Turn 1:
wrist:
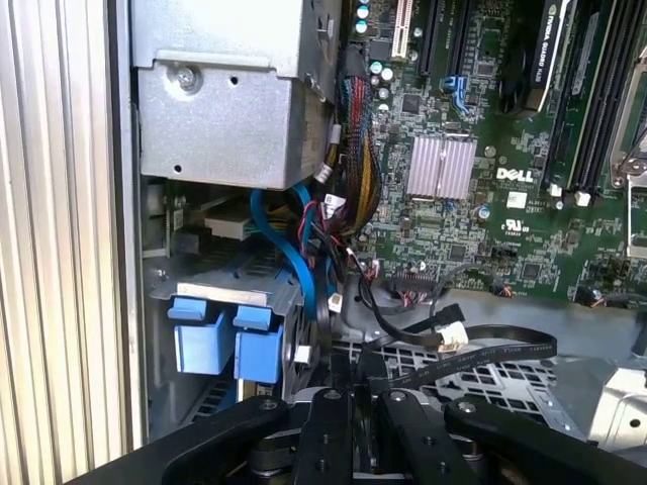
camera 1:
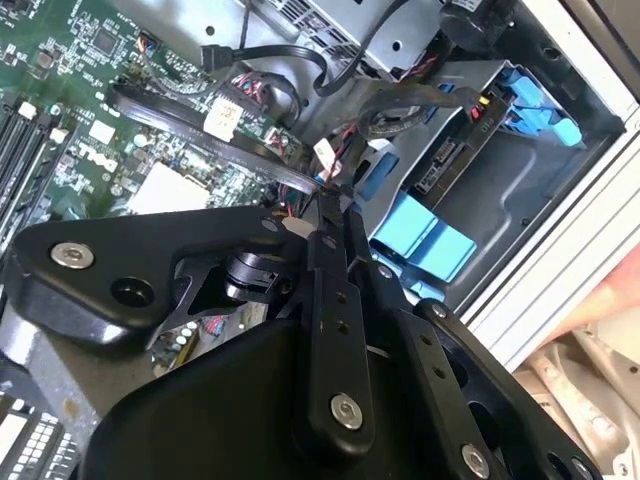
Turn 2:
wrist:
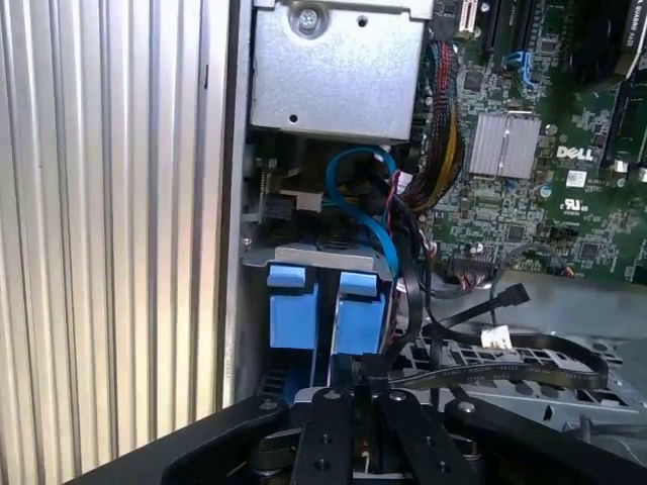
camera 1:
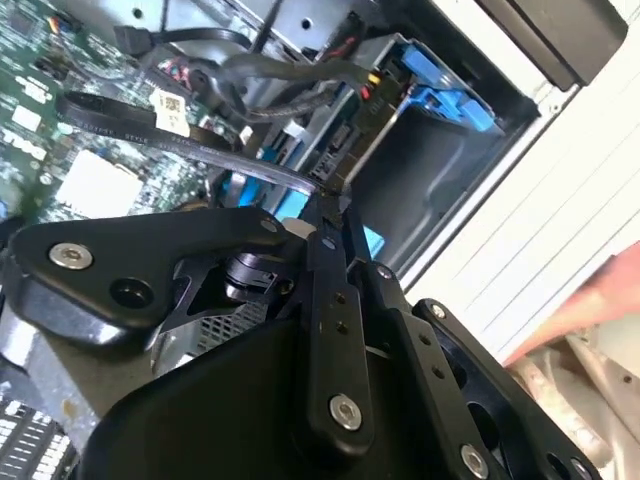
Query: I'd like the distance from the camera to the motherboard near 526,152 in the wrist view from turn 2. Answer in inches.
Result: ~11.0 in
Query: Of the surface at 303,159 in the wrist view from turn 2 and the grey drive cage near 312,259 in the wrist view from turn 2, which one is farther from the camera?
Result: the surface at 303,159 in the wrist view from turn 2
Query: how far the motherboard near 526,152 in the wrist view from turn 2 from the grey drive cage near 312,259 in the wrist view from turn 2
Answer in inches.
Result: ~7.6 in
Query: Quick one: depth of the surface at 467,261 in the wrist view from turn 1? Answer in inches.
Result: ~12.2 in
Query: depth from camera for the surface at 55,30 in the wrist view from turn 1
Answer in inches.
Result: ~5.8 in
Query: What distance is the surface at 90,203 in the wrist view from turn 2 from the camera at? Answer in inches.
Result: ~13.4 in
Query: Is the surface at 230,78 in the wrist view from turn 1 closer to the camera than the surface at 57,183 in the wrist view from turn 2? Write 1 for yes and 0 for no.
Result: 1
